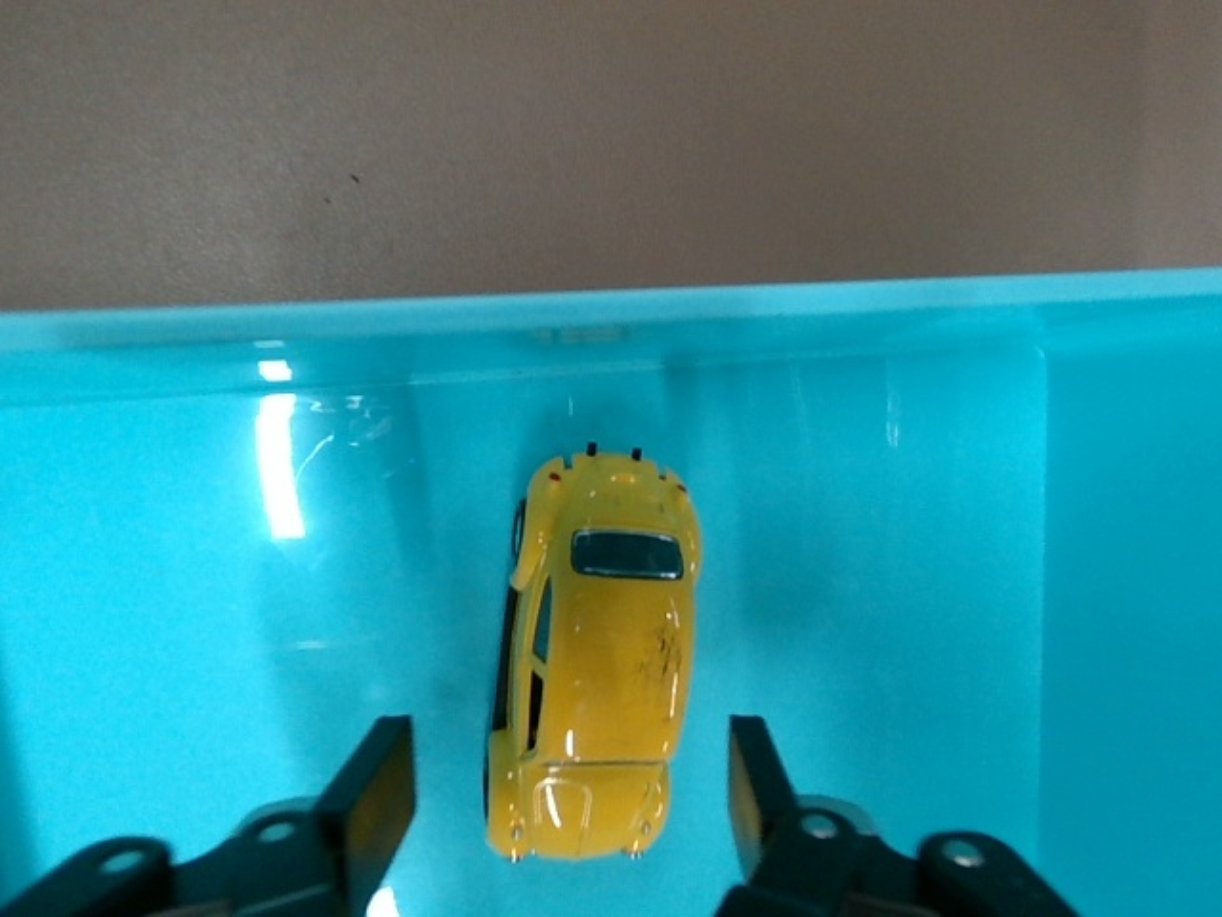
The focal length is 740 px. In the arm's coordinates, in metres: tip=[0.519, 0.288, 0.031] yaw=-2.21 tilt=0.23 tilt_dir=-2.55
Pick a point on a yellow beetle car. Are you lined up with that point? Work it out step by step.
Yellow beetle car: pixel (600, 610)
Where the gripper would land: (565, 731)
Gap right in the picture ≈ 0.009 m
Gap up in the picture ≈ 0.029 m
Picture right, in the arm's axes = (cos(yaw), sin(yaw)) = (cos(-2.21), sin(-2.21)) = (-0.597, -0.803)
Picture up, in the arm's axes = (-sin(yaw), cos(yaw)) = (0.803, -0.597)
Move = gap right · picture right + gap up · picture up = 0.009 · (-0.597, -0.803) + 0.029 · (0.803, -0.597) = (0.018, -0.025) m
Goal = tip + move = (0.519, 0.288) + (0.018, -0.025) = (0.537, 0.263) m
Length of the move = √(0.018² + (-0.025)²) = 0.031 m
Lined up (within 0.02 m)? 0.031 ≥ 0.02, so no
